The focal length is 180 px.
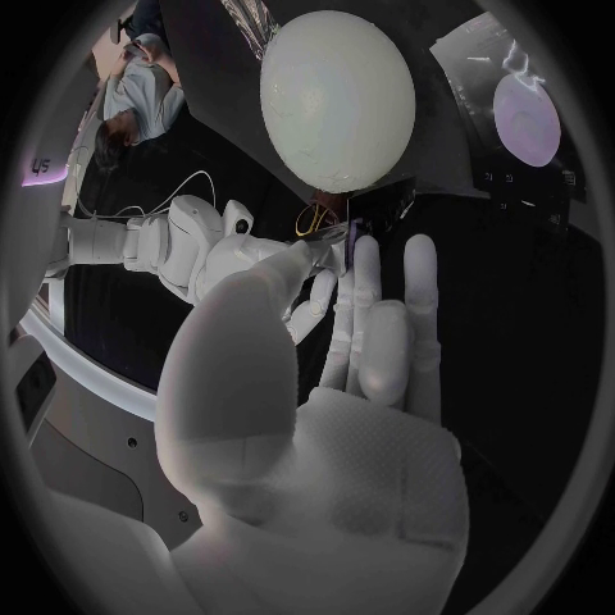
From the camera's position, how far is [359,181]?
0.500 ft

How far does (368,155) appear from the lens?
0.12 metres

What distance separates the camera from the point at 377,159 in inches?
4.94

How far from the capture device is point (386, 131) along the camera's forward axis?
103 millimetres

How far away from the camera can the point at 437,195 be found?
239 mm

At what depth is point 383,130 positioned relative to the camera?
0.333 feet

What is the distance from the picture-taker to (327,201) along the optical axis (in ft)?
1.10

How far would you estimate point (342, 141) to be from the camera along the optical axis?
11.2 cm

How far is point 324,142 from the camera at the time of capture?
116 mm
